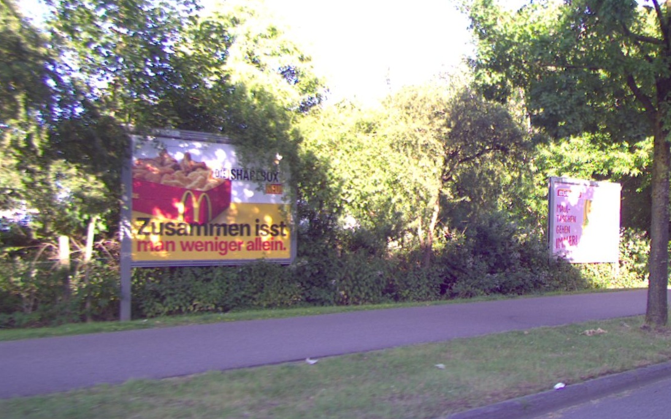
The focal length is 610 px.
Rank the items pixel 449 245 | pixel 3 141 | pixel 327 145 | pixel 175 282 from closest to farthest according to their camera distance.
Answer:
pixel 3 141
pixel 175 282
pixel 327 145
pixel 449 245

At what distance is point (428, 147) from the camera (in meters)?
15.7

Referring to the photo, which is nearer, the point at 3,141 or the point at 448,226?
the point at 3,141

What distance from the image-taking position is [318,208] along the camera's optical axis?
47.4ft

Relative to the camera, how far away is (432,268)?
16.6 m

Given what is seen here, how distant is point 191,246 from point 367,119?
4943mm

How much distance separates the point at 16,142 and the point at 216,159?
12.5ft

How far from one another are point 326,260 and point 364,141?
3.09m

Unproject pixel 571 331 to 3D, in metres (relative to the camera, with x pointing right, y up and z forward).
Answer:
(3.81, -1.91, 9.42)

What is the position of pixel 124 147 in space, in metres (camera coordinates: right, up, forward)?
(-4.23, 1.19, 13.09)

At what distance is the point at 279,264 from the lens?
1452 centimetres

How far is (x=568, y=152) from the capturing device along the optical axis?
74.7 ft

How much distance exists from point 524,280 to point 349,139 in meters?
7.12

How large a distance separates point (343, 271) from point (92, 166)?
5710 millimetres

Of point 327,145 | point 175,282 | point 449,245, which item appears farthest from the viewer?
point 449,245

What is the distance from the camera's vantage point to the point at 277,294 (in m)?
14.2

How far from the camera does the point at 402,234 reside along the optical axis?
17347 mm

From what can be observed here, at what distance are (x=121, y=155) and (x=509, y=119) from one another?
28.8 feet

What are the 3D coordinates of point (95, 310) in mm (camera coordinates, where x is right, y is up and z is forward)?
(-5602, -2312, 15070)

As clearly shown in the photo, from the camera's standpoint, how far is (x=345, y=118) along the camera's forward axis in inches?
583

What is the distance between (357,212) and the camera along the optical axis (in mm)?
14729

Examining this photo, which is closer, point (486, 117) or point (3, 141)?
point (3, 141)

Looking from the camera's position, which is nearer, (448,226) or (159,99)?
(159,99)
